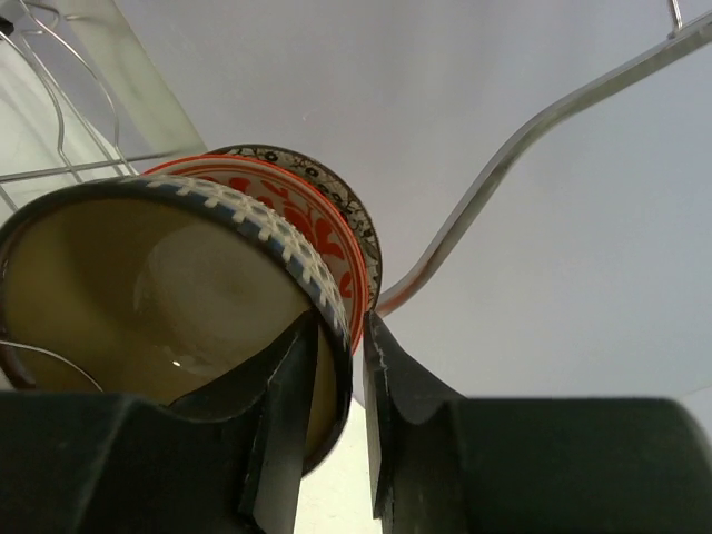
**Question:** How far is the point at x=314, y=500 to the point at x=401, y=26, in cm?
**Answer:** About 34.4 centimeters

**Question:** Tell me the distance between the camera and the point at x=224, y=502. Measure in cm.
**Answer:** About 6.7 centimeters

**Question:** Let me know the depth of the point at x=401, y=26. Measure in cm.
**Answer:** About 28.6 centimeters

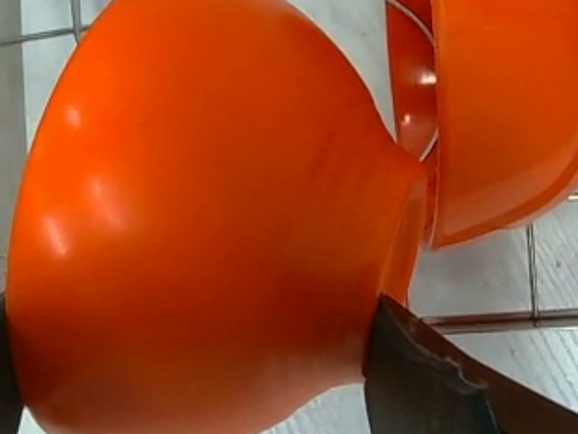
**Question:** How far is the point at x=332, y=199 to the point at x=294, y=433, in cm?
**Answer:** About 18.6 centimeters

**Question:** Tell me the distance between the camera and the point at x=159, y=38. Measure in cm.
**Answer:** About 12.7 centimeters

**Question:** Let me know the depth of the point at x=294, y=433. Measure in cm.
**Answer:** About 29.5 centimeters

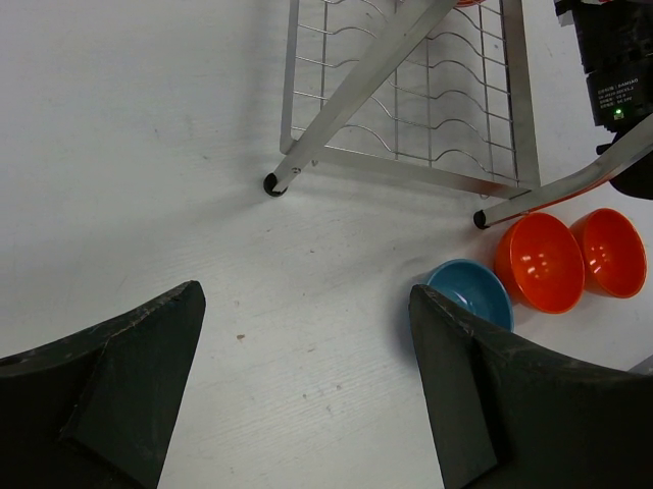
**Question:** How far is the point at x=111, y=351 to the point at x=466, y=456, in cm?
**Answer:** About 8.3 centimeters

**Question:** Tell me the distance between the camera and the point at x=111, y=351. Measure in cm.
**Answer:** About 8.7 centimeters

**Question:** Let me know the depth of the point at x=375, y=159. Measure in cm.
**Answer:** About 36.5 centimeters

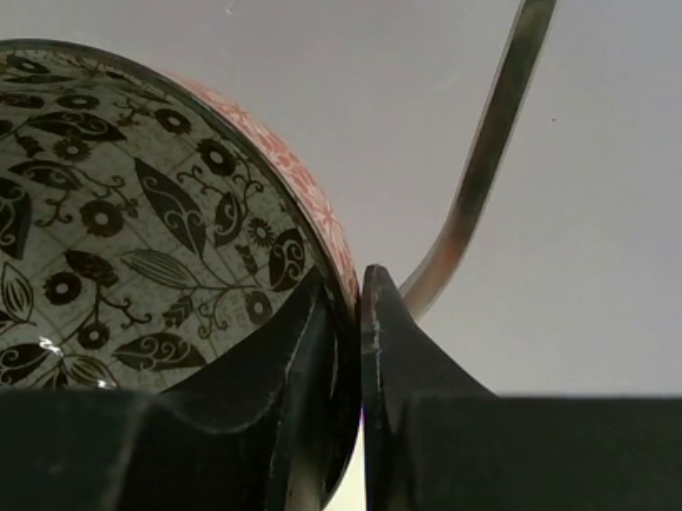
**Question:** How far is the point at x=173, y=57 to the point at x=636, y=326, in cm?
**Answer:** About 27.3 centimeters

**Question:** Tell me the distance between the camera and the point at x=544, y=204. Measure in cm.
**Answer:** About 30.8 centimeters

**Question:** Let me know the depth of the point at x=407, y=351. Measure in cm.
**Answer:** About 9.5 centimeters

